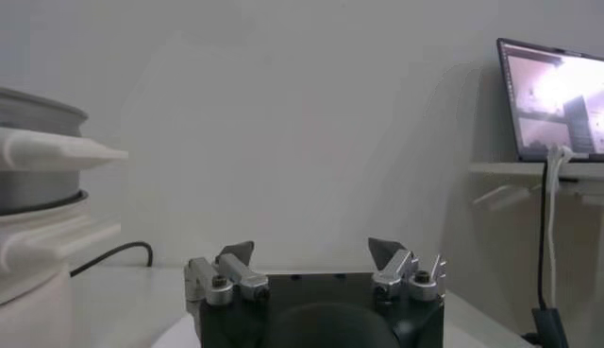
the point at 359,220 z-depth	60.8 cm
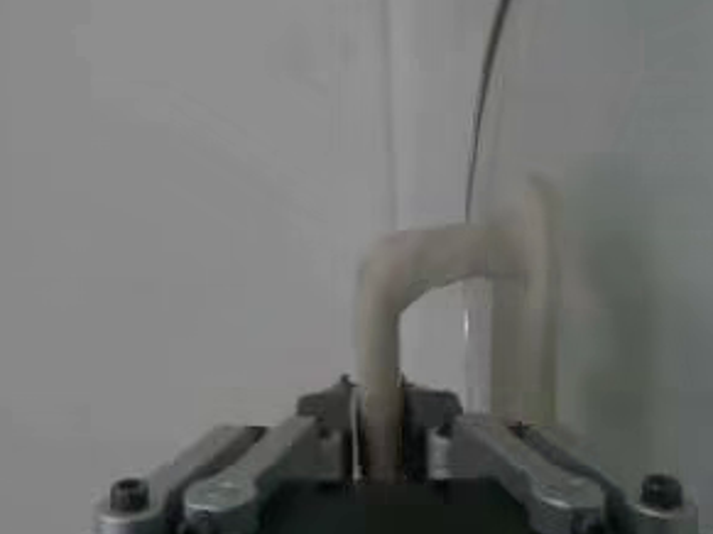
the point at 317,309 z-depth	58.0 cm
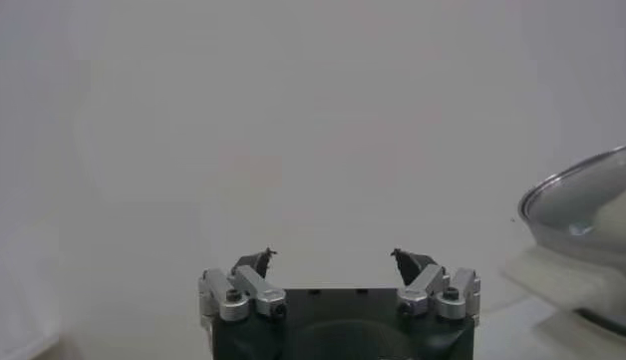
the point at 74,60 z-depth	52.1 cm
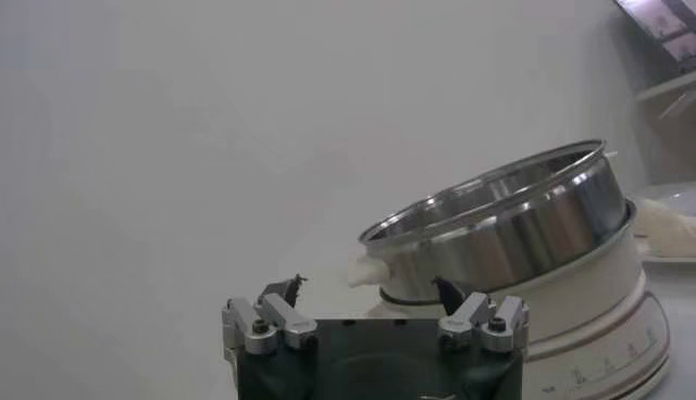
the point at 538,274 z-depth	28.7 cm
